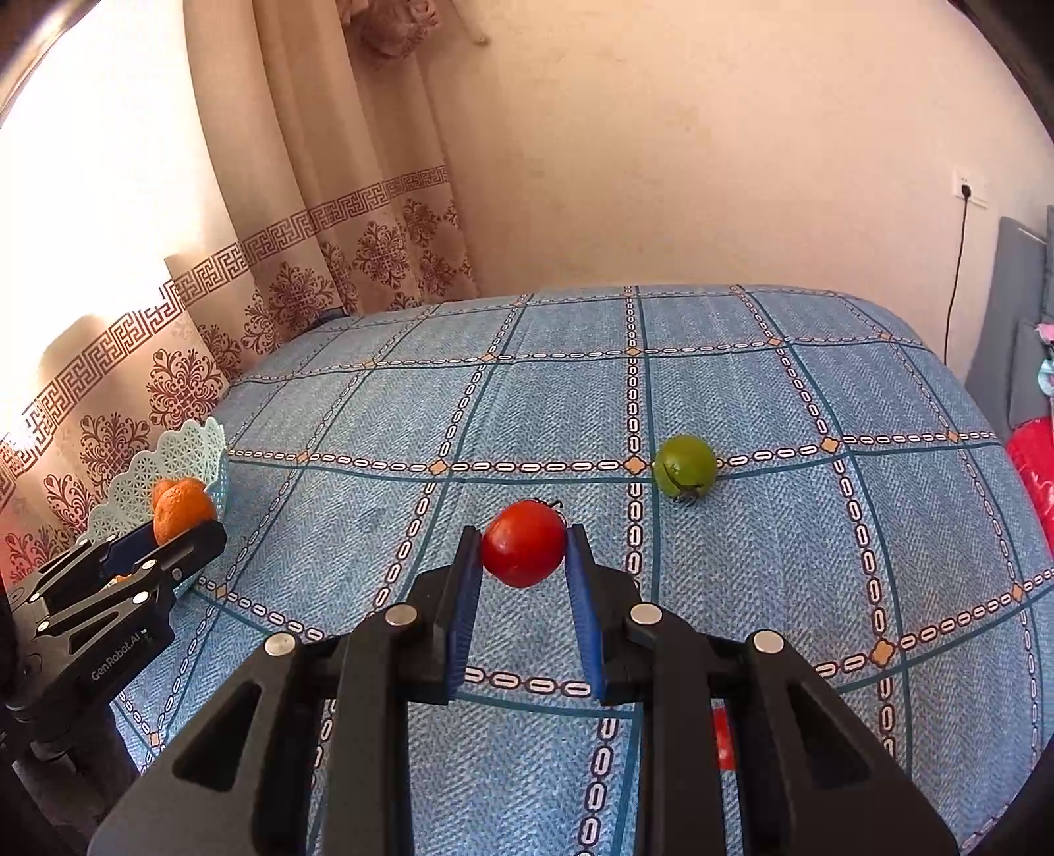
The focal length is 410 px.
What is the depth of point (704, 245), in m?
0.869
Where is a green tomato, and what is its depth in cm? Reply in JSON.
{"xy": [686, 467], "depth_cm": 19.1}
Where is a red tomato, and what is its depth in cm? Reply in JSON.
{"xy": [524, 544], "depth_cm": 10.9}
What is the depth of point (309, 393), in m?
0.368
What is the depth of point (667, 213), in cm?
84.6
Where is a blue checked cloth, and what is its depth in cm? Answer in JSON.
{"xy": [791, 560], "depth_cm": 15.7}
